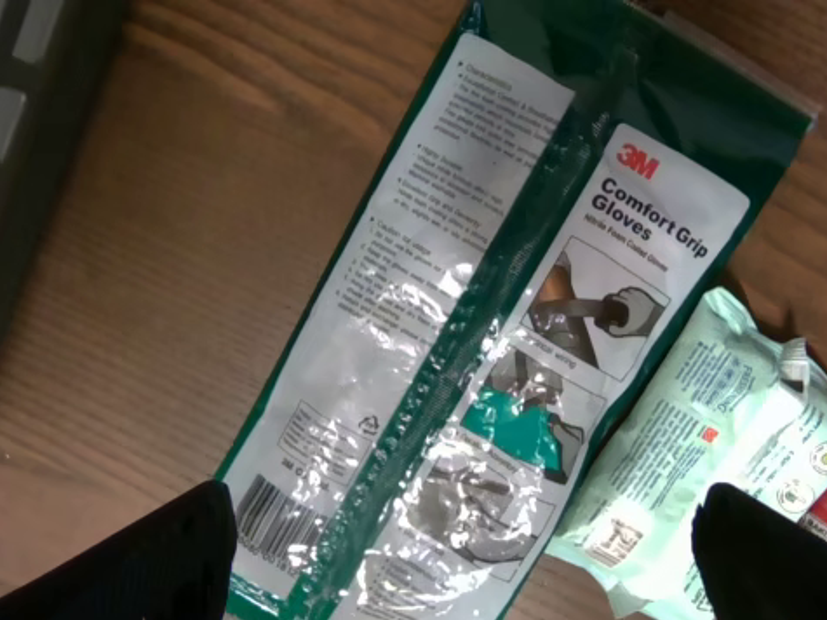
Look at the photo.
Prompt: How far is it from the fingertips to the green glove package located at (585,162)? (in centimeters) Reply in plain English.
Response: I estimate 15.4 cm.

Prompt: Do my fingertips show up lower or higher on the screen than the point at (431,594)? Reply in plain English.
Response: The fingertips are higher in the frame.

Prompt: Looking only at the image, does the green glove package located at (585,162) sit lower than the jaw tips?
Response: No.

